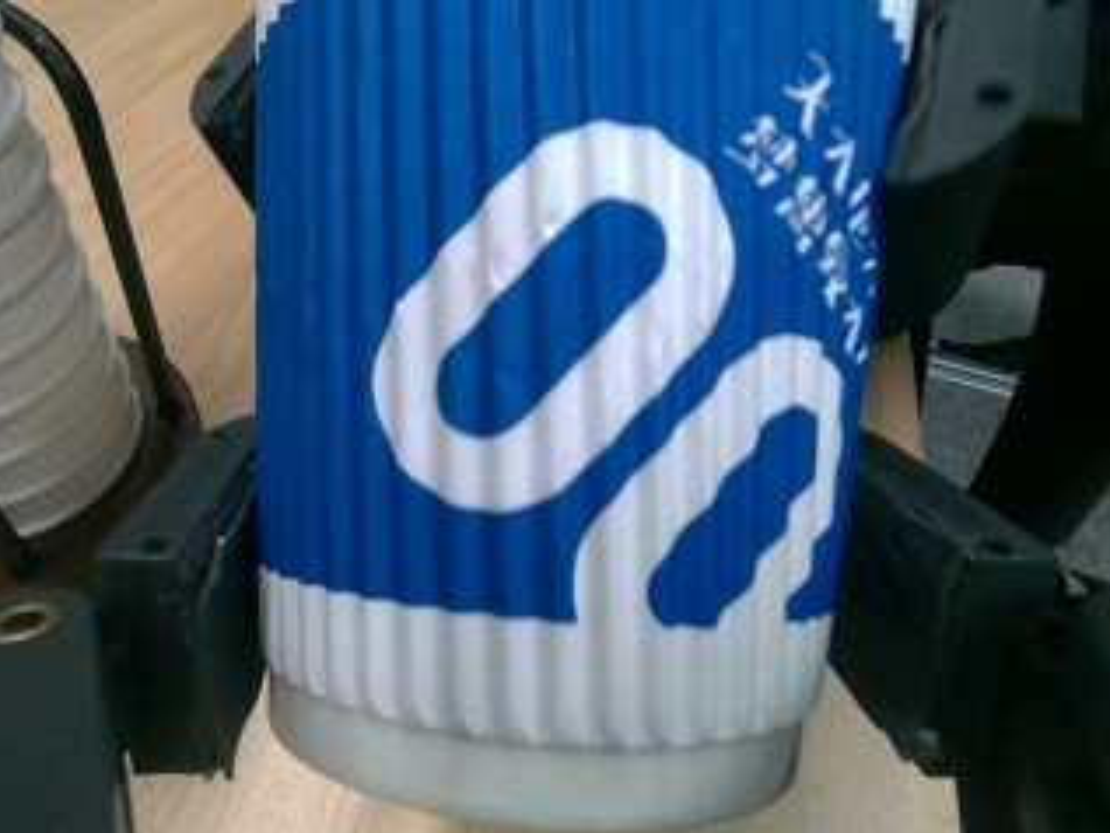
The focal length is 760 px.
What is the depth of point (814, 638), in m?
0.065
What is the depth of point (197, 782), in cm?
18.5
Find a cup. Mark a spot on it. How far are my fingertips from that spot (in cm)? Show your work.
Where the fingertips would meet: pixel (517, 470), depth ~ 11.4 cm
Cup: pixel (569, 183), depth ~ 5.3 cm
Ahead = object depth - fingertip depth = 5.3 - 11.4 = -6.1 cm
Right of the fingertips ~ -0.1 cm
Down from the fingertips ~ -2.4 cm
Distance = sqrt(ahead**2 + right**2 + down**2) = sqrt((-6.1)**2 + (-0.1)**2 + (-2.4)**2) = 6.6 cm
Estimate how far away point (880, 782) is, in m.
0.192
